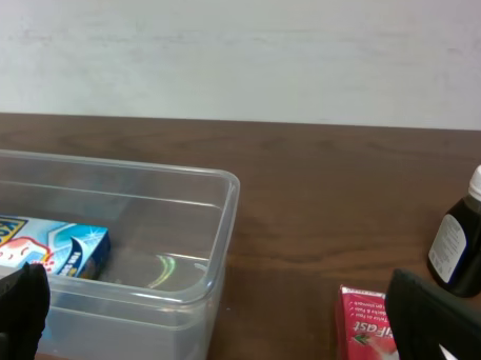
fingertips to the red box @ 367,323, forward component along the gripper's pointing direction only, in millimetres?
97 mm
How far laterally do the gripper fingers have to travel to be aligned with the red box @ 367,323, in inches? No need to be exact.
Right by 4 in
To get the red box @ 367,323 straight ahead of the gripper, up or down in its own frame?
Down
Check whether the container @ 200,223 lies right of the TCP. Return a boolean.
False
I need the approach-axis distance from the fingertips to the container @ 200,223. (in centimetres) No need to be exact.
19 cm
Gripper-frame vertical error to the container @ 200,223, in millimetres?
Down by 100 mm
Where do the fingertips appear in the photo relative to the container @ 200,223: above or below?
Below
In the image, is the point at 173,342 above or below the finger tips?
Below
